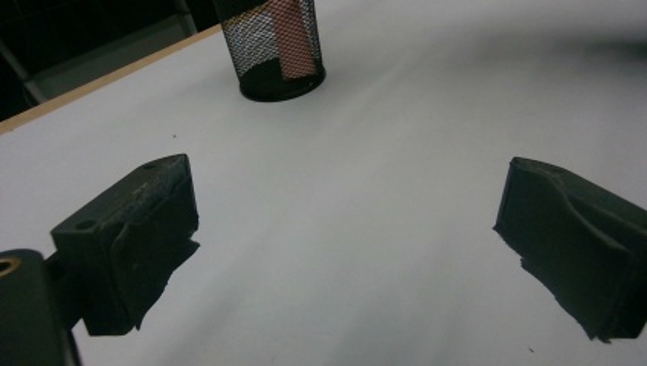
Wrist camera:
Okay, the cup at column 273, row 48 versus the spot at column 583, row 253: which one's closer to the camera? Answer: the spot at column 583, row 253
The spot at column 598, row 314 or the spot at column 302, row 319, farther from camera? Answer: the spot at column 302, row 319
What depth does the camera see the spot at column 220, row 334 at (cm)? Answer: 14.2 centimetres
